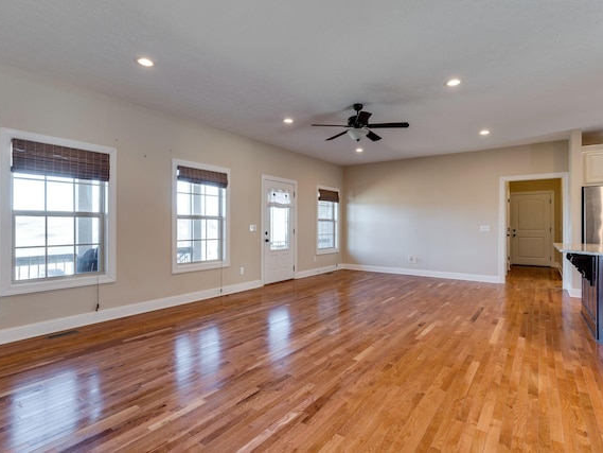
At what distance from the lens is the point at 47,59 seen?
3.24 meters

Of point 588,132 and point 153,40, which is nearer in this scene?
point 153,40

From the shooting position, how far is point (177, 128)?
4897 mm

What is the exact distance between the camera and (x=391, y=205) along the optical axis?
784 cm

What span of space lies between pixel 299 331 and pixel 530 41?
3.53 metres

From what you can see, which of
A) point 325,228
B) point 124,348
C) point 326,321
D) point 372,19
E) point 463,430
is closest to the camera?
point 463,430

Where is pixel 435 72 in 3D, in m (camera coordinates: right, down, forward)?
(1.38, -1.58, 3.27)

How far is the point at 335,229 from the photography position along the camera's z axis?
844 centimetres

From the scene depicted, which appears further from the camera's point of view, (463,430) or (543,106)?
(543,106)

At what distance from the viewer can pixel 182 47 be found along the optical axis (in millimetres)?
2946

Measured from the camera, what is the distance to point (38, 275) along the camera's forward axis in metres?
3.70

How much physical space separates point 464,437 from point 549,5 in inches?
116

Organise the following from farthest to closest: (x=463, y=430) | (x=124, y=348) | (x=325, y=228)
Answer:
(x=325, y=228)
(x=124, y=348)
(x=463, y=430)

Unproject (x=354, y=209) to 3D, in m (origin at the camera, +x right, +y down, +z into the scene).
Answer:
(1.41, -0.45, 8.47)

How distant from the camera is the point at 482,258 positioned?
6.61 m

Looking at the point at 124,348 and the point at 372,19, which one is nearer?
the point at 372,19

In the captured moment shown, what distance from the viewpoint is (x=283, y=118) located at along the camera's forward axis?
4802 millimetres

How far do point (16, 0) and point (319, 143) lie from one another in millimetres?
4546

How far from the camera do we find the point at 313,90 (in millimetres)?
3798

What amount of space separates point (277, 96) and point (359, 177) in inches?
187

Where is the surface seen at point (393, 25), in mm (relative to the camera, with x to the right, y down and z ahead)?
(735, -1590, 2535)

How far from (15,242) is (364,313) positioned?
406 centimetres

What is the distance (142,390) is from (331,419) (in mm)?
1397
